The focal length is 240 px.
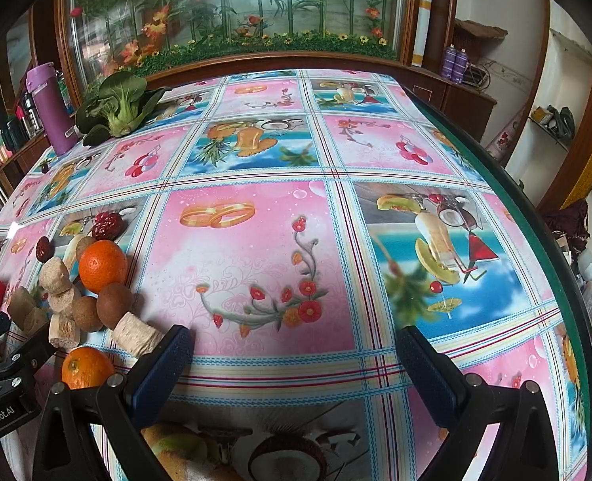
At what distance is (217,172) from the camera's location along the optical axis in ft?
0.63

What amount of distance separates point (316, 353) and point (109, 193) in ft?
0.76

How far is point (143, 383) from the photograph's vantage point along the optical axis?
5.8cm

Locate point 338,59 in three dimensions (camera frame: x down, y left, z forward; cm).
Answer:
(-85.1, -19.7, 90.1)

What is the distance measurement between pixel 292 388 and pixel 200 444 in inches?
2.02

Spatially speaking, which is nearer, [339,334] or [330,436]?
[330,436]

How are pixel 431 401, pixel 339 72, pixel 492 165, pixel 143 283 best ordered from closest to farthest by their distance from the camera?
1. pixel 431 401
2. pixel 143 283
3. pixel 492 165
4. pixel 339 72

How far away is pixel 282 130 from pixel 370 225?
154 millimetres

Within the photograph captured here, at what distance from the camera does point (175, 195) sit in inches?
6.89

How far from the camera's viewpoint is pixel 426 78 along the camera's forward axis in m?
0.90

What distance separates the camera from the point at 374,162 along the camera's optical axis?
20.9 centimetres

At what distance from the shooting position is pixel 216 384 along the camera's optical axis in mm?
93

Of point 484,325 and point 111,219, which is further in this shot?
point 111,219

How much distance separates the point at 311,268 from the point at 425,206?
0.359ft

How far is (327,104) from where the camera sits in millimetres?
308

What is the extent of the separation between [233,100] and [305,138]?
0.18 metres

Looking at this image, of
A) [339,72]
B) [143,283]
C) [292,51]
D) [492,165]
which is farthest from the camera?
[292,51]

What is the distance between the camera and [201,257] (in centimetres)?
13.9

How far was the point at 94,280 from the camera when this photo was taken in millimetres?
100

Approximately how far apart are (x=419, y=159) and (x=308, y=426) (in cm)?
24.8

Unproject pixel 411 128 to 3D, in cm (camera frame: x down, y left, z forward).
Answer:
(-15.1, -15.2, 27.4)

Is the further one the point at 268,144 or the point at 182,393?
the point at 268,144

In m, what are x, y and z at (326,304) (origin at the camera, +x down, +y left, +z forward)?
(0.033, -0.016, 0.121)
